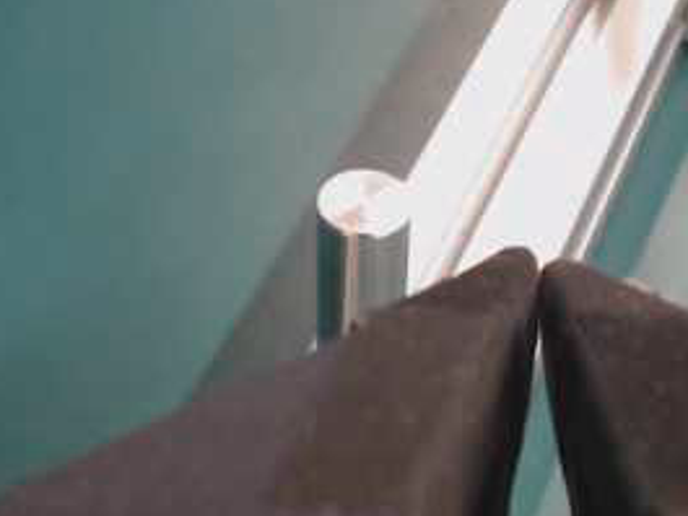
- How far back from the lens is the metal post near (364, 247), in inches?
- 8.0 in
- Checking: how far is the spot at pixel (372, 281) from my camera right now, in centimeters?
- 20.8 cm
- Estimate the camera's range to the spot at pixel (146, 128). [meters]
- 0.332 m
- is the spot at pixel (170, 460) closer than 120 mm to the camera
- Yes
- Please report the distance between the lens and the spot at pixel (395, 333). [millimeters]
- 116 mm
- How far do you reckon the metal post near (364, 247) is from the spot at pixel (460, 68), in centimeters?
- 15.0 cm
